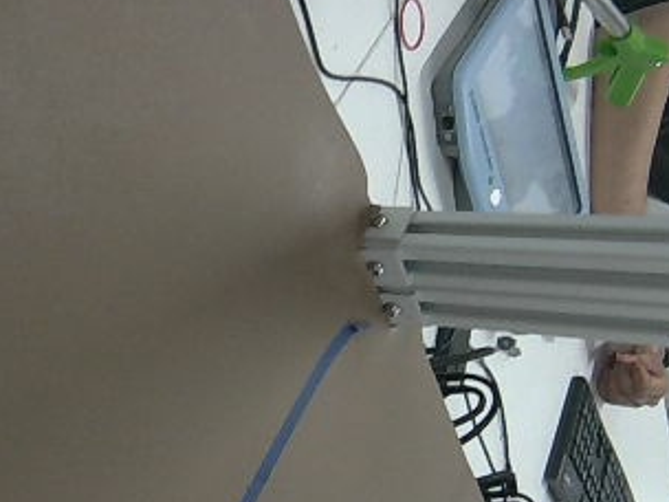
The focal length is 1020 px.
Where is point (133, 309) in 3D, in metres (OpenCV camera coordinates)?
(-0.079, 0.023, 0.396)

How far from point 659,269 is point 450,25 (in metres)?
0.467

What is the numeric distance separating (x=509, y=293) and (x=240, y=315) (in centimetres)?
14.4

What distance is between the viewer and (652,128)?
1.255m

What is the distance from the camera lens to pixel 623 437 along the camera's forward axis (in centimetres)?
145.6

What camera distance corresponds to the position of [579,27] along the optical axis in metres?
1.191

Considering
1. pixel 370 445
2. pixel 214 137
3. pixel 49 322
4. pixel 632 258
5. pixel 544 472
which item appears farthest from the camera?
pixel 544 472

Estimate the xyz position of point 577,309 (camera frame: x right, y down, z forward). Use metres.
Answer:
(0.117, 0.029, 0.512)

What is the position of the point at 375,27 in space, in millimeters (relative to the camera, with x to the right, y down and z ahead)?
(29, -166, 785)

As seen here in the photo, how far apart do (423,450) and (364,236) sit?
167 mm

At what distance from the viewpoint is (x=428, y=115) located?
0.869 m

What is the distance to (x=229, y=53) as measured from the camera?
1.466 feet

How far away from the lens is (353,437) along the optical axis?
56.2 cm

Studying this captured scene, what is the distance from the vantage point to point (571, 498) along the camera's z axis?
1215 millimetres

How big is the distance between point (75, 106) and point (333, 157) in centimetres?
18.3

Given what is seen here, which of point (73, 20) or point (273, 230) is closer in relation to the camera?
point (73, 20)

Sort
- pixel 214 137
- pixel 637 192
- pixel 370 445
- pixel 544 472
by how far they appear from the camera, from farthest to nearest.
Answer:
pixel 637 192, pixel 544 472, pixel 370 445, pixel 214 137

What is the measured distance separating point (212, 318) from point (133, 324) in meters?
0.053

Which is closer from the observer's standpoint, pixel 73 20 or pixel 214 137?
pixel 73 20

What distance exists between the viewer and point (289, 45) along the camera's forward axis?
0.487 m

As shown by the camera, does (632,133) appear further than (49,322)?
Yes

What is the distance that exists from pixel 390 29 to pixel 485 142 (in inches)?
6.05

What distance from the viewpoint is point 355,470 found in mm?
566
